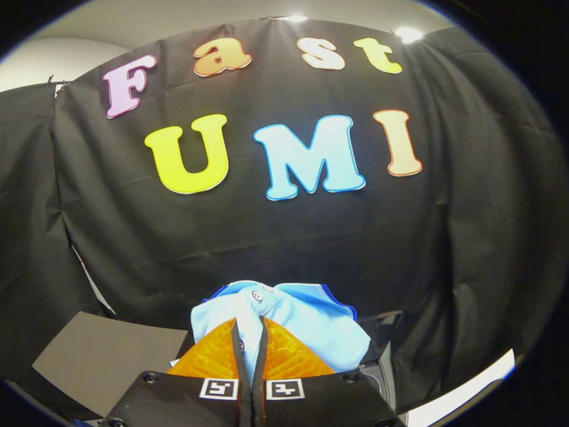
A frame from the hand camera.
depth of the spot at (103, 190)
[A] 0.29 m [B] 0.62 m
B
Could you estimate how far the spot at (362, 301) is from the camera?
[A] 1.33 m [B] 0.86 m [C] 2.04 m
B
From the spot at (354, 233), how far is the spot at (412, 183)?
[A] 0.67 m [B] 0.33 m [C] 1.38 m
B
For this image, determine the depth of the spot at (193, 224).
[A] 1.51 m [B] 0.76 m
B
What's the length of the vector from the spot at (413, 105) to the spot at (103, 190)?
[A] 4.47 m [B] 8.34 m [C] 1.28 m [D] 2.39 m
C
